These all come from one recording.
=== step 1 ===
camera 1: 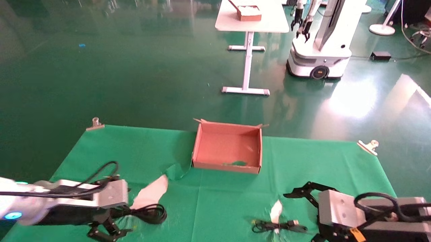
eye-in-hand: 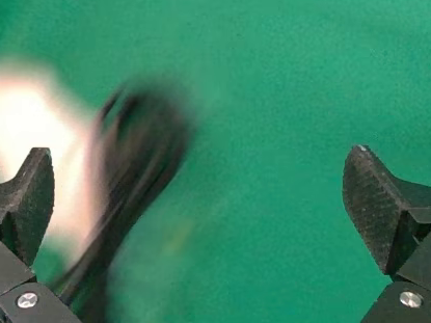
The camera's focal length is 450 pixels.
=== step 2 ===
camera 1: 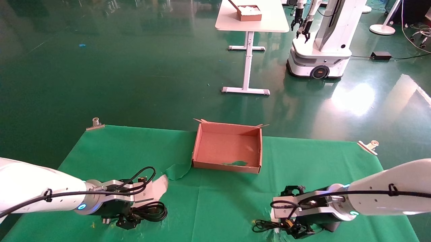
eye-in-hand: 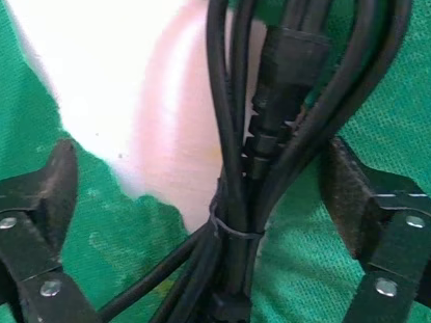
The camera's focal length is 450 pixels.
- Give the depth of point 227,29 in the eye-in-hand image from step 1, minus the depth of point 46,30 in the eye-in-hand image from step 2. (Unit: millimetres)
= 135
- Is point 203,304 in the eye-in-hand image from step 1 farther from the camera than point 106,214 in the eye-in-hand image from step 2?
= Yes.
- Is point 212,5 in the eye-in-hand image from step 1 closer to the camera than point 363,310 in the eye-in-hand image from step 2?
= No.
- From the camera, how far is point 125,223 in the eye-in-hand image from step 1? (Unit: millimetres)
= 305
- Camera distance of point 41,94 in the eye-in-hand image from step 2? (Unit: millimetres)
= 183
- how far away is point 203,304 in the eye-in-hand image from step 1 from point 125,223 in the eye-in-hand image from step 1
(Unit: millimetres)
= 74
